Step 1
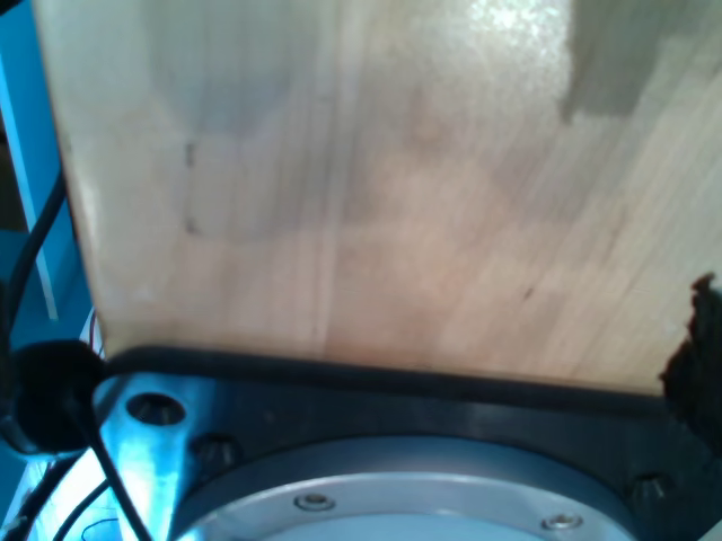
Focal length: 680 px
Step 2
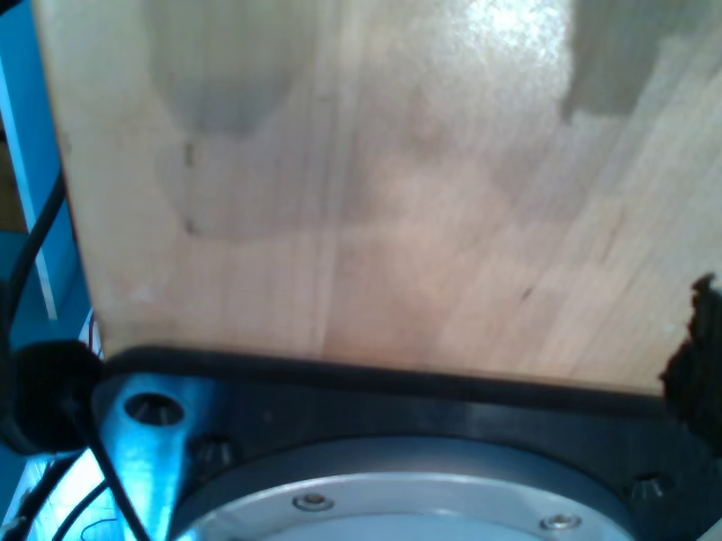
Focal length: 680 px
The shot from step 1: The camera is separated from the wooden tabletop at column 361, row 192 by 11.0 centimeters.
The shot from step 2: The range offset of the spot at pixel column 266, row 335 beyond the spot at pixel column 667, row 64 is 3.8 centimeters.
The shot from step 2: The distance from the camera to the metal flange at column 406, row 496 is 14.2 centimeters.
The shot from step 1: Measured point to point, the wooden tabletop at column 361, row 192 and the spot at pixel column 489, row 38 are 3.0 centimeters apart.
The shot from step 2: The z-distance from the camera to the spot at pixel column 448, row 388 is 14.0 centimeters.
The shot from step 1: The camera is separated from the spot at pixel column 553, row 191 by 10.9 centimeters.
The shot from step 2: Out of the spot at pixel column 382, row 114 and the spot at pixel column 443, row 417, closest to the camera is the spot at pixel column 382, row 114.
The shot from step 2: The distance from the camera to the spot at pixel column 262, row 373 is 13.6 centimeters.
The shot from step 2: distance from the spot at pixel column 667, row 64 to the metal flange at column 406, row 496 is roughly 9.4 centimeters
